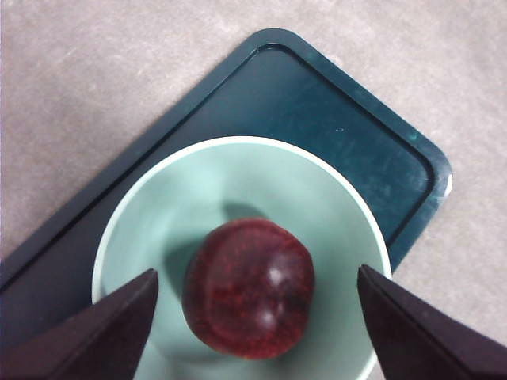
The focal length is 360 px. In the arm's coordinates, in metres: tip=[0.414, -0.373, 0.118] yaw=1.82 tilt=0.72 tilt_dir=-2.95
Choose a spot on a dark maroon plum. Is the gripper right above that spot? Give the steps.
Dark maroon plum: at (249, 289)
Going straight down, the gripper lands at: (258, 285)
Offset right in the image ≈ -0.004 m
Offset up in the image ≈ -0.002 m
Image right, in the arm's axes = (cos(yaw), sin(yaw)) = (cos(1.82), sin(1.82)) = (-0.247, 0.969)
Image up, in the arm's axes = (-sin(yaw), cos(yaw)) = (-0.969, -0.247)
Move = offset right * image right + offset up * image up = -0.004 * (-0.247, 0.969) + (-0.002) * (-0.969, -0.247) = (0.003, -0.003) m
Target = tip + move = (0.414, -0.373) + (0.003, -0.003) = (0.417, -0.376) m
Distance to move = sqrt(0.003^2 + (-0.003)^2) = 0.004 m
Lined up (within 0.02 m)? 0.004 < 0.02, so yes
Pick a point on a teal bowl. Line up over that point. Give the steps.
Teal bowl: at (159, 206)
Going straight down, the gripper lands at: (258, 285)
Offset right in the image ≈ -0.049 m
Offset up in the image ≈ 0.041 m
Image right, in the arm's axes = (cos(yaw), sin(yaw)) = (cos(1.82), sin(1.82)) = (-0.247, 0.969)
Image up, in the arm's axes = (-sin(yaw), cos(yaw)) = (-0.969, -0.247)
Move = offset right * image right + offset up * image up = -0.049 * (-0.247, 0.969) + 0.041 * (-0.969, -0.247) = (-0.028, -0.058) m
Target = tip + move = (0.414, -0.373) + (-0.028, -0.058) = (0.386, -0.431) m
Distance to move = sqrt((-0.028)^2 + (-0.058)^2) = 0.064 m
Lined up to begin with (within 0.02 m)? 0.064 >= 0.02, so no
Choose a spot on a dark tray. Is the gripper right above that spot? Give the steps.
Dark tray: at (333, 111)
Going straight down, the gripper lands at: (258, 285)
Offset right in the image ≈ 0.053 m
Offset up in the image ≈ 0.119 m
Image right, in the arm's axes = (cos(yaw), sin(yaw)) = (cos(1.82), sin(1.82)) = (-0.247, 0.969)
Image up, in the arm's axes = (-sin(yaw), cos(yaw)) = (-0.969, -0.247)
Move = offset right * image right + offset up * image up = 0.053 * (-0.247, 0.969) + 0.119 * (-0.969, -0.247) = (-0.128, 0.022) m
Target = tip + move = (0.414, -0.373) + (-0.128, 0.022) = (0.286, -0.351) m
Distance to move = sqrt((-0.128)^2 + 0.022^2) = 0.130 m
Lined up (within 0.02 m)? 0.130 >= 0.02, so no
